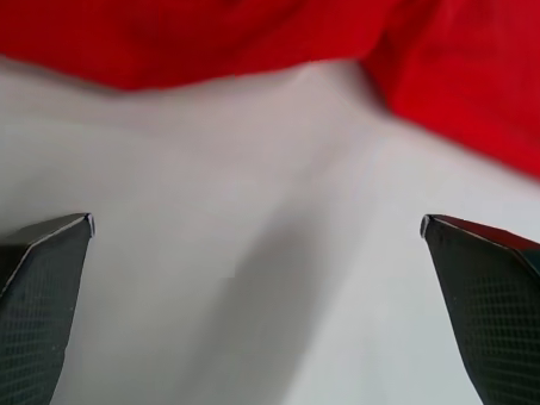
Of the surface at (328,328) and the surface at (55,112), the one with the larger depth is the surface at (328,328).
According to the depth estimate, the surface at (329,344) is 0.122 meters from the camera.
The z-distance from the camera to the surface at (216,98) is 0.125 meters.
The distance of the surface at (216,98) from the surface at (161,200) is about 0.033 meters.
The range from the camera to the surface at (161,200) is 0.110 meters.
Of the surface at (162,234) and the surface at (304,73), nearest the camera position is the surface at (162,234).
